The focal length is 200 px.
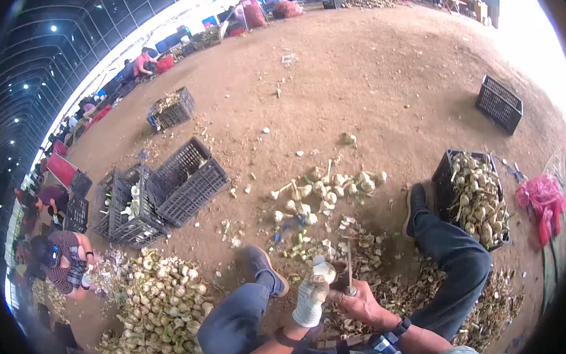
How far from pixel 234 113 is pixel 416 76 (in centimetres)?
165.4

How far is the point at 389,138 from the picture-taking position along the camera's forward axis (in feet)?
3.478

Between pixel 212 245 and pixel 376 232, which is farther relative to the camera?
pixel 212 245

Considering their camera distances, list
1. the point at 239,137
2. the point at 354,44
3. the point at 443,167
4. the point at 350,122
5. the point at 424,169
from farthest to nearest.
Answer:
the point at 354,44
the point at 239,137
the point at 350,122
the point at 424,169
the point at 443,167

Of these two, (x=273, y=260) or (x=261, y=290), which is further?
(x=273, y=260)

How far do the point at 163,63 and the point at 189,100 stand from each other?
3.152 meters

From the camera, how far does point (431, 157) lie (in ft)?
3.005

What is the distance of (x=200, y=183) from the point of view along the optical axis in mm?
1020

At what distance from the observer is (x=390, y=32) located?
73.75 inches

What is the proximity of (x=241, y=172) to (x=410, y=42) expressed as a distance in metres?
2.449

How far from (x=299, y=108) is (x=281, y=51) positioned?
118.9 cm

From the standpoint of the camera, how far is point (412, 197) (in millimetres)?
765

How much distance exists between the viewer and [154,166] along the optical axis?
144.9 cm

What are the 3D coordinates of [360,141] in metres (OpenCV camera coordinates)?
(0.461, -0.205, 1.104)

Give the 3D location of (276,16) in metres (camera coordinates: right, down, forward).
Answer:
(-0.118, -3.601, 3.430)

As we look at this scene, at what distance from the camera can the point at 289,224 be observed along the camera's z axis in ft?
3.020

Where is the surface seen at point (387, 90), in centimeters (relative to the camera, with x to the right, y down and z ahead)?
(82.4, -65.6, 129.4)

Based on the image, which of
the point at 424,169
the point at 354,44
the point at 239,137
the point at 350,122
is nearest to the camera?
the point at 424,169

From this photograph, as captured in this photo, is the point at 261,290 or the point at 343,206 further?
the point at 343,206

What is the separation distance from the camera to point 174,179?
1.179 m

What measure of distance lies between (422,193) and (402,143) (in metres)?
0.397

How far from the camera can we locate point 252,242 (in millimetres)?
908

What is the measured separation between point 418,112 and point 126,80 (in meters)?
7.290
